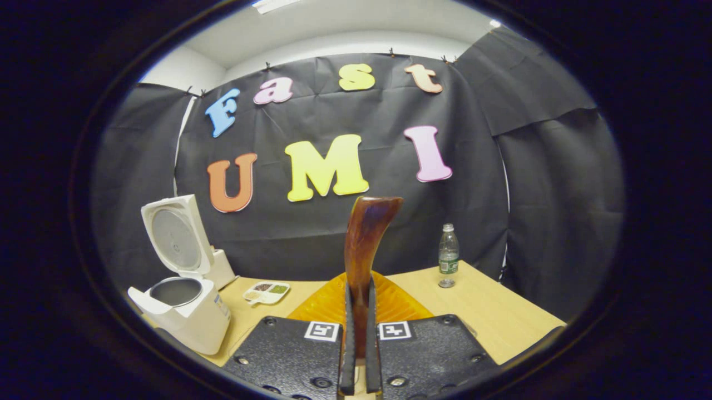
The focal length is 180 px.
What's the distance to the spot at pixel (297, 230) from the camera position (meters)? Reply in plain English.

From the lens, the spot at pixel (297, 230) is about 0.730 m away.

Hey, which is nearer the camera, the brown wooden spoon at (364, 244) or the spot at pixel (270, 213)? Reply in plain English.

Of the brown wooden spoon at (364, 244) and the spot at pixel (270, 213), the camera is closer to the brown wooden spoon at (364, 244).

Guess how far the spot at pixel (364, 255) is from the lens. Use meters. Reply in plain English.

The z-distance from the camera to the spot at pixel (364, 255) is 0.100 m.

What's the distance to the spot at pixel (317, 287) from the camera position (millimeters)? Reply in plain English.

The spot at pixel (317, 287) appears at a camera distance of 578 mm.

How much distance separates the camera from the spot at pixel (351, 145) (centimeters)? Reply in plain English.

The range from the camera to the spot at pixel (351, 145) is 75.8 cm.

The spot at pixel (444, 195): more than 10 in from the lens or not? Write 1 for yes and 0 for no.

1

